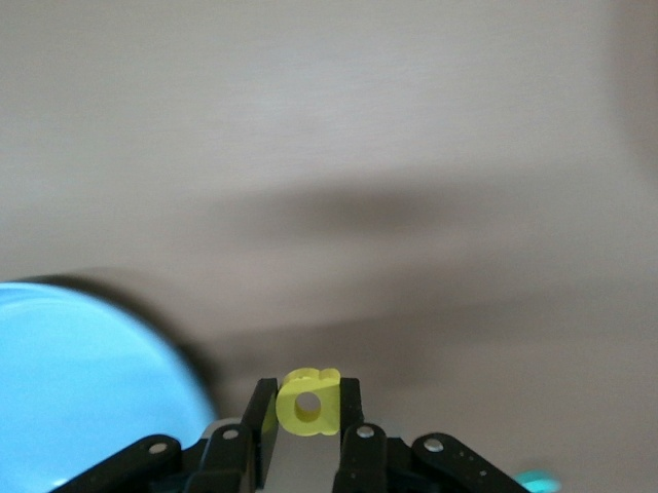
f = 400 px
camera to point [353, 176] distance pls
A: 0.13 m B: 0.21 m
B: 0.21 m

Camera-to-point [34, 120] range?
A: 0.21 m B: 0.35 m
A: 0.21 m

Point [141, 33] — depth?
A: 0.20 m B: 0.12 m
A: 0.20 m

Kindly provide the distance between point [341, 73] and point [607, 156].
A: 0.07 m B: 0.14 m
B: 0.14 m

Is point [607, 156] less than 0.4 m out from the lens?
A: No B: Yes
B: Yes

